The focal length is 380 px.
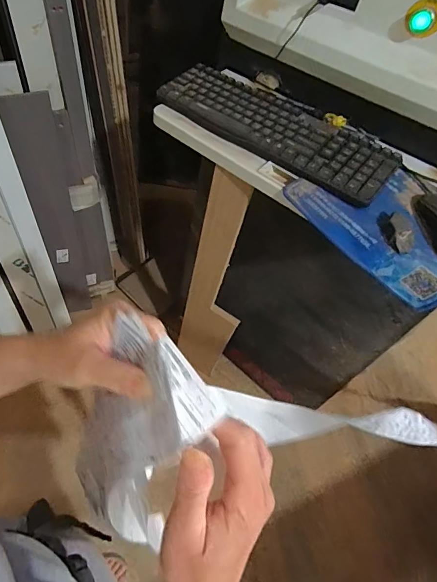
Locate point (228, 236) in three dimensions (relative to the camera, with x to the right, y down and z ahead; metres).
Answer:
(0.015, -0.114, 0.759)

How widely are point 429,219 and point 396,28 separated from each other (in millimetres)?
266

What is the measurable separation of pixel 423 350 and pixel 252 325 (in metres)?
1.034

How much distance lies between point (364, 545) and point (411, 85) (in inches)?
53.70

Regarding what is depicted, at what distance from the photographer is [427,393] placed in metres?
1.669

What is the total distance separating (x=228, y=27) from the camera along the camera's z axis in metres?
0.634

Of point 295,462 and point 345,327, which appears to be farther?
point 295,462

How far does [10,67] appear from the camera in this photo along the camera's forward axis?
0.974 m

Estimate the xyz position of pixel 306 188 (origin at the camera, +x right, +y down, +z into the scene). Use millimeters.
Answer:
(119, -150, 548)

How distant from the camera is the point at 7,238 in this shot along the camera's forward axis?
1118 millimetres

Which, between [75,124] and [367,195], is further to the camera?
[75,124]

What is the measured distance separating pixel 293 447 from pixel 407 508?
0.401 m

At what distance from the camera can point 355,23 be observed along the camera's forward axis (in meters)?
0.542

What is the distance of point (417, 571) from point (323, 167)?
132.5cm

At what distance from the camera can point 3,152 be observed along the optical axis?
99.6 centimetres

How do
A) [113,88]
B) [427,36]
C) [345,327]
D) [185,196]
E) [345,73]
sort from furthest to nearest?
1. [185,196]
2. [113,88]
3. [345,327]
4. [345,73]
5. [427,36]

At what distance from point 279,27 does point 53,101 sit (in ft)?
3.190

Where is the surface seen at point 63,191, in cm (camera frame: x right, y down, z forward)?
(-54.5, -35.2, 124.4)

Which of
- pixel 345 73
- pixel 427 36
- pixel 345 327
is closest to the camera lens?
pixel 427 36

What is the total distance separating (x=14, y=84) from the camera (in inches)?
39.27

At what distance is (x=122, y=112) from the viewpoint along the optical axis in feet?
4.046

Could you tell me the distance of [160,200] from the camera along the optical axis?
7.082 feet

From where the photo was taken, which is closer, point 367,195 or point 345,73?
point 367,195
